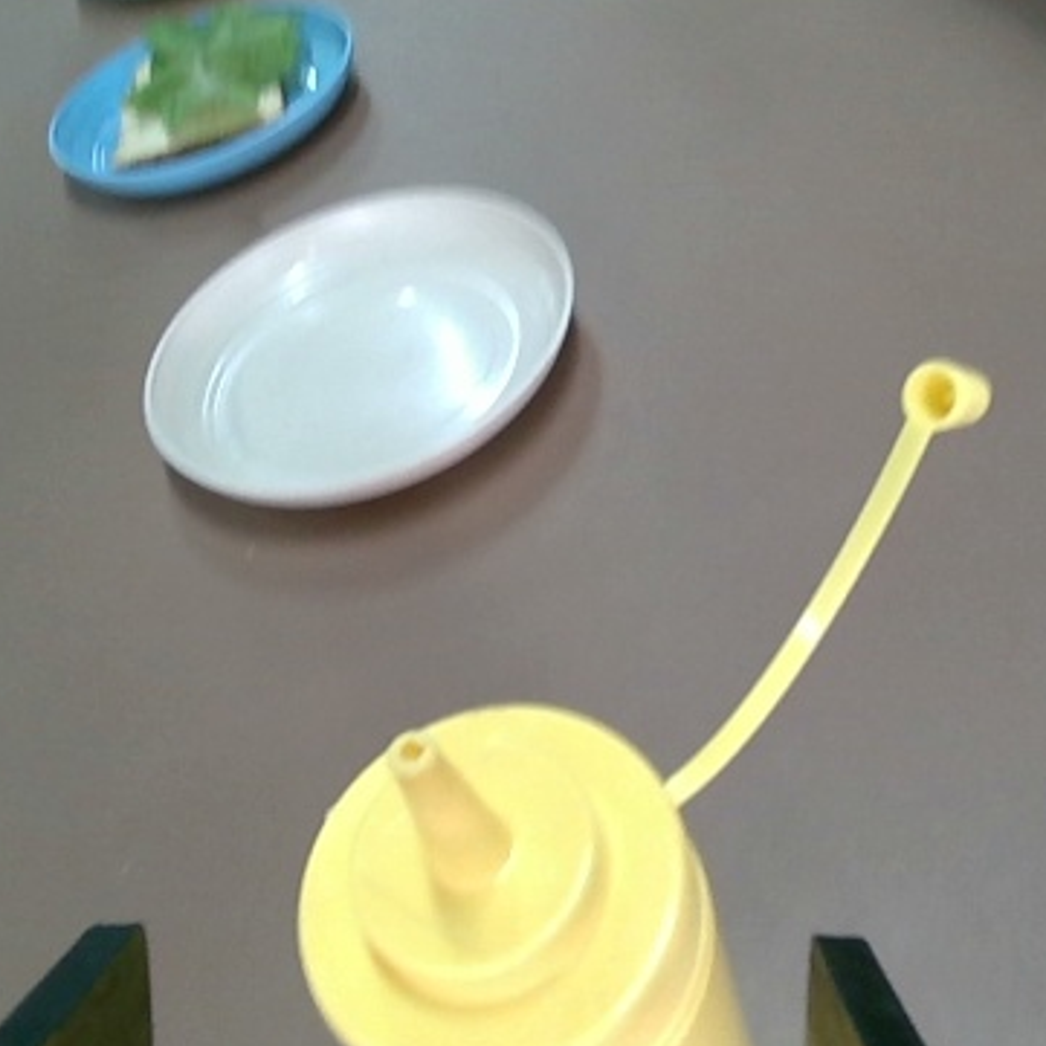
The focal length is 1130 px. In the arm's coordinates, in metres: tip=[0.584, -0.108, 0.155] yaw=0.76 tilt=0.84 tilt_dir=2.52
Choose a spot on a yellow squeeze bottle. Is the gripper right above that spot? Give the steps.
Yellow squeeze bottle: at (531, 966)
Where the gripper would land: (489, 960)
Error right in the picture ≈ 0.009 m
Error up in the picture ≈ -0.006 m
Picture right, in the arm's axes = (cos(yaw), sin(yaw)) = (cos(0.76), sin(0.76)) = (0.725, 0.689)
Picture up, in the arm's axes = (-sin(yaw), cos(yaw)) = (-0.689, 0.725)
Move = error right × picture right + error up × picture up = 0.009 × (0.725, 0.689) + (-0.006) × (-0.689, 0.725) = (0.011, 0.002) m
New position = tip + move = (0.584, -0.108) + (0.011, 0.002) = (0.595, -0.106) m
Length of the move = √(0.011² + 0.002²) = 0.011 m
Lined up (within 0.02 m)? 0.011 < 0.02, so yes
